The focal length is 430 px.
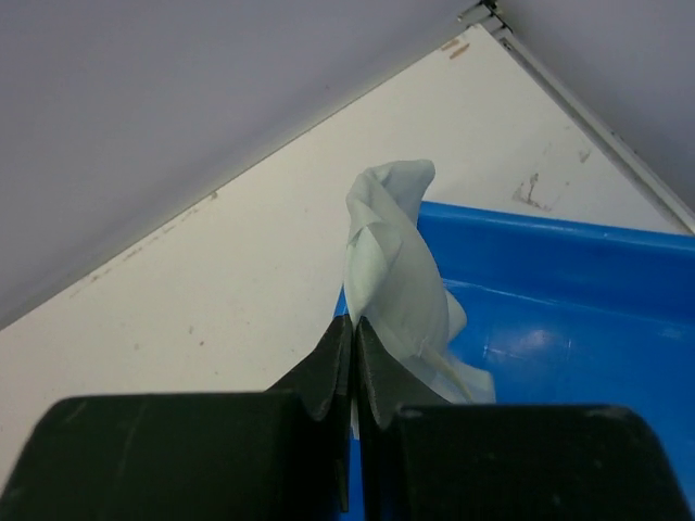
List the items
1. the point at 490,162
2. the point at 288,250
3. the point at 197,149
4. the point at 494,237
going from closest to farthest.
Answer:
the point at 494,237
the point at 490,162
the point at 288,250
the point at 197,149

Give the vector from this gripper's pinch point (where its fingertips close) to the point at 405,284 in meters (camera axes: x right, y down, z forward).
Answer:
(0.020, -0.011, 0.014)

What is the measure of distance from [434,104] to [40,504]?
59.1cm

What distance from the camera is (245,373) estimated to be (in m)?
0.521

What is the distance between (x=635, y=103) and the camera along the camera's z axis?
0.455m

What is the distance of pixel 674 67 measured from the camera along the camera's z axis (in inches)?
15.25

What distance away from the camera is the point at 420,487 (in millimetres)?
31

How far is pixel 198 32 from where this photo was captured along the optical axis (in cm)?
47.2

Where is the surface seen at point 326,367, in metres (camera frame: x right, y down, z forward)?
(-0.007, 0.023, 0.097)

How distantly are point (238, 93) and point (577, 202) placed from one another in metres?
0.434

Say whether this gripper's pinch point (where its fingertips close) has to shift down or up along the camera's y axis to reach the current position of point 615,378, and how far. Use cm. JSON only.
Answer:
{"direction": "down", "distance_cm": 8.5}

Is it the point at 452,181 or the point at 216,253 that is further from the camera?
the point at 216,253

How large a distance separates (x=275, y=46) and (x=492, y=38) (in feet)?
0.939

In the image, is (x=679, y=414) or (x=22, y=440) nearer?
(x=679, y=414)

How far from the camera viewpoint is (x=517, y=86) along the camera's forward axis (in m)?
0.528

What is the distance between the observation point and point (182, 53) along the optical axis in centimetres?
48.5

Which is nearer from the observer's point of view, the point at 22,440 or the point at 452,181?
the point at 452,181

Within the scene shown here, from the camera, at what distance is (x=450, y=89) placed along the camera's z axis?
1.834ft

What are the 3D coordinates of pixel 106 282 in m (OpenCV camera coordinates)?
(-0.380, 0.024, 0.646)

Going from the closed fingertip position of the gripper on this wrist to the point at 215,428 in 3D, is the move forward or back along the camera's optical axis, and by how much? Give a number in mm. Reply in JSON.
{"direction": "back", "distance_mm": 116}

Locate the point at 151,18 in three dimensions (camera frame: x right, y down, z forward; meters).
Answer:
(-0.214, -0.260, 0.441)

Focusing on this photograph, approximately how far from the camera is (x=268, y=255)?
56.7cm

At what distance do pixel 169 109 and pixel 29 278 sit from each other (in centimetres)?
38.1

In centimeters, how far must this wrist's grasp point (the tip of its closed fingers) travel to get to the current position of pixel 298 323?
38.1

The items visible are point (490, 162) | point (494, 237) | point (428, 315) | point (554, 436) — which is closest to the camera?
point (554, 436)

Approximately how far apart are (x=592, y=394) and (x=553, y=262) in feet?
0.441

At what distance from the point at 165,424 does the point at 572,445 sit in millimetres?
31
